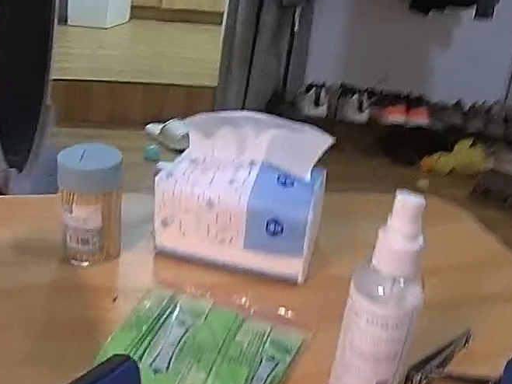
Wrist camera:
Reading the picture like a line of English text, which of the blue-and-white tissue pack near (241, 197) or the white spray bottle near (388, 296) would you reach first?
A: the white spray bottle B: the blue-and-white tissue pack
=> B: the blue-and-white tissue pack
Sweeping a sheet leftward across the whole view, which ends up covered last: the white spray bottle near (388, 296) or the blue-and-white tissue pack near (241, 197)?
A: the white spray bottle B: the blue-and-white tissue pack
=> B: the blue-and-white tissue pack
Two boxes are each made to snugly fit one item, the pale blue lid near (85, 166) or the blue-and-white tissue pack near (241, 197). Which box is made for the blue-and-white tissue pack near (241, 197), the bigger box or the smaller box?
A: the smaller box B: the bigger box
=> B: the bigger box
